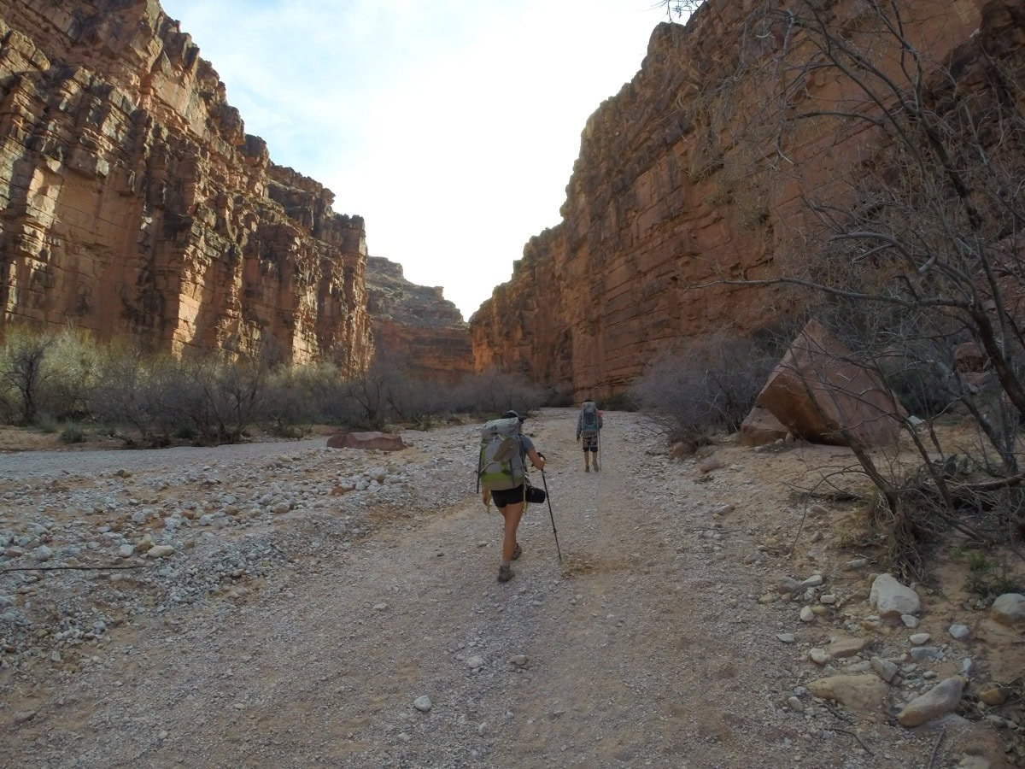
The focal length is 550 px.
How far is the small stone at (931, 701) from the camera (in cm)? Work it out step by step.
Endpoints: (898, 723), (965, 680)
Real size ≈ 34.7 cm
Size in pixels = √((965 − 898)² + (723 − 680)²) = 80 px
Depth = focal length × real size / size in pixels = 550 × 34.7 / 80 = 238.6 cm
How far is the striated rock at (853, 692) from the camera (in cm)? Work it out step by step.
Endpoints: (809, 690), (888, 690)
Real size ≈ 38.1 cm
Size in pixels = 888 − 809 = 79 px
Depth = focal length × real size / size in pixels = 550 × 38.1 / 79 = 265.3 cm
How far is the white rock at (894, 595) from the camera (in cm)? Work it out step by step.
Endpoints: (868, 599), (920, 599)
Real size ≈ 30.0 cm
Size in pixels = 920 − 868 = 52 px
Depth = focal length × real size / size in pixels = 550 × 30.0 / 52 = 317.3 cm
